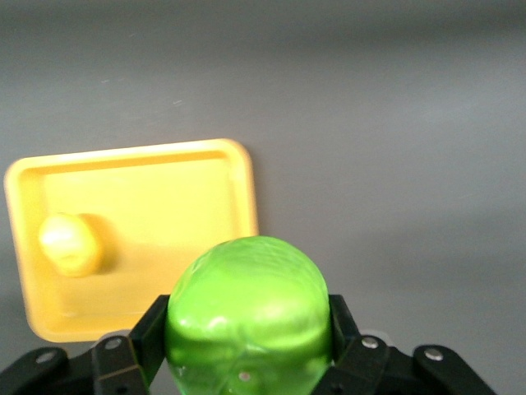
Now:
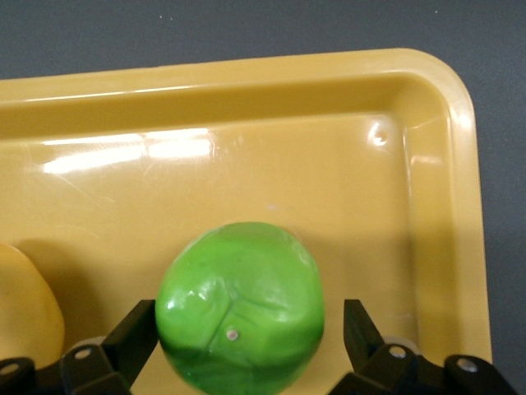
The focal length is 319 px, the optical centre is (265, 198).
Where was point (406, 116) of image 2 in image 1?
[229, 160]
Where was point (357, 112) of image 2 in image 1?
[211, 157]
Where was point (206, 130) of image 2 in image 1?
[149, 166]
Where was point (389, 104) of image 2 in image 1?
[221, 155]
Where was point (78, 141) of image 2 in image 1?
[96, 171]
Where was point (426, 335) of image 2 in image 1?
hidden
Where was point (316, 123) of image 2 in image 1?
[194, 162]
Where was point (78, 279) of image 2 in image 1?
[101, 229]
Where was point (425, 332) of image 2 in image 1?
hidden
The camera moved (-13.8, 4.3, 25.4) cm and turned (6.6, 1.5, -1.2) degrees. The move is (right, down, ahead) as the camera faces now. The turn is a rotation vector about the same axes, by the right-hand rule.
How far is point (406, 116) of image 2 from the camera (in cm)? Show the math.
Match in image 1: (229, 160)
Lens distortion: small
With the camera's turn undone = (229, 160) rotated by (-6.6, -1.5, 1.2) degrees = (221, 196)
Disparity in x = 221 - 406 = -185 px
Pixels from centre = 221 - 265 = -44 px
Depth = (focal length × move right - pixels from centre × move ahead) / disparity = (319 × (-13.8) - (-44) × 25.4) / (-185) = (-4402.2 - (-1117.6)) / (-185) = -3284.6 / (-185) = 17.8 cm
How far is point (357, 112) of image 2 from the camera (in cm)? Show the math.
Match in image 1: (211, 157)
Lens distortion: small
With the camera's turn undone = (211, 157) rotated by (-6.6, -1.5, 1.2) degrees = (203, 193)
Disparity in x = 203 - 357 = -154 px
Pixels from centre = 203 - 265 = -62 px
Depth = (focal length × move right - pixels from centre × move ahead) / disparity = (319 × (-13.8) - (-62) × 25.4) / (-154) = (-4402.2 - (-1574.8)) / (-154) = -2827.4 / (-154) = 18.4 cm
